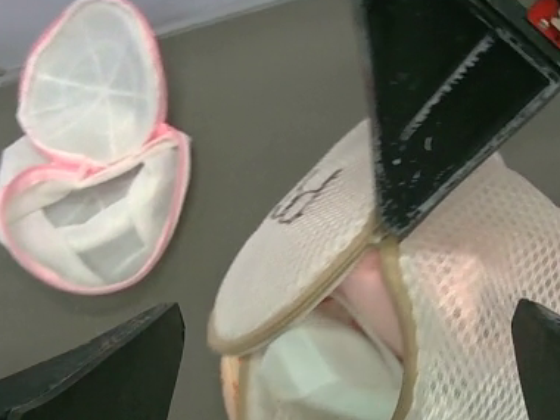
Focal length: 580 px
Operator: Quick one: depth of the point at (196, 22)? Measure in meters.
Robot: 0.60 meters.
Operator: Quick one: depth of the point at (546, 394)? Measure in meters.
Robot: 0.12 meters.
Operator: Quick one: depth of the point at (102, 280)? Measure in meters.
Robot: 0.49 meters.
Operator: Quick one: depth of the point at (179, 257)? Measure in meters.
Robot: 0.49 meters.
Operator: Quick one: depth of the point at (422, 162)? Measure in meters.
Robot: 0.19 meters.
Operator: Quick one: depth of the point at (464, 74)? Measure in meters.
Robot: 0.17 meters.
